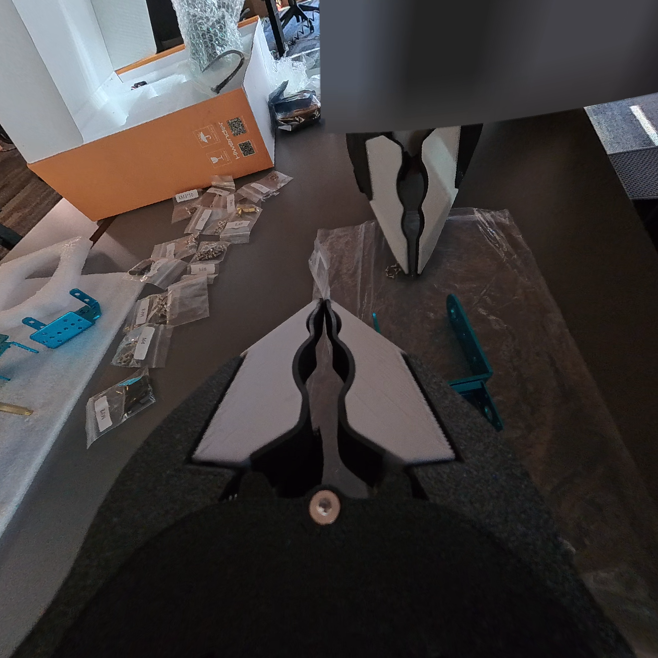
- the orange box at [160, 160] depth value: 344 millimetres
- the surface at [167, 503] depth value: 56 millimetres
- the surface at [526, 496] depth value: 57 millimetres
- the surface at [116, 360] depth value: 252 millimetres
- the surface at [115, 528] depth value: 52 millimetres
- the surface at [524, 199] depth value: 244 millimetres
